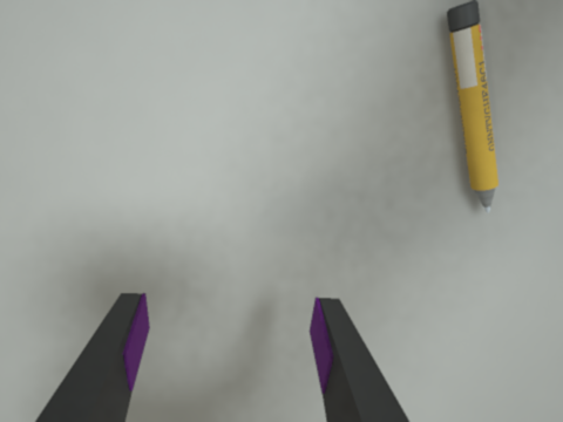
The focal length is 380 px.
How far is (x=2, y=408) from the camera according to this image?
19.8 cm

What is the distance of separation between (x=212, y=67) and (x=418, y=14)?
0.291 ft

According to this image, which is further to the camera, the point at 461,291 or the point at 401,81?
the point at 461,291

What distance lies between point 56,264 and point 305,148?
0.133m

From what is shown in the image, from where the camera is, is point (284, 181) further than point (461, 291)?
No

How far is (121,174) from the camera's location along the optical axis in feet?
0.548

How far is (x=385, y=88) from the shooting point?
17.1 cm

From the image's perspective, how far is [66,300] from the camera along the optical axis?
183 mm

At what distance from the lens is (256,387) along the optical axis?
0.214 m

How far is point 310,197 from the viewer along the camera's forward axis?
7.19 inches

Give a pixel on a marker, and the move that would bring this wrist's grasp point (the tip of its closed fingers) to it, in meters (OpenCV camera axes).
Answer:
(474,99), offset (0.098, -0.081, 0.041)

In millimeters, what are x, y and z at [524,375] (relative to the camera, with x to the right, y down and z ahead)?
(141, 96, 235)

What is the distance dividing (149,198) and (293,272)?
80 mm

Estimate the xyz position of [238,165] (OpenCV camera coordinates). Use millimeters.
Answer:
(-20, -21, 173)

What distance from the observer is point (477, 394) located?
0.771 feet

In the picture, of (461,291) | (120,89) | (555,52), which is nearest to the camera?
(120,89)

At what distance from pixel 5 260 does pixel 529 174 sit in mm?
257

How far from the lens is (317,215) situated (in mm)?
186
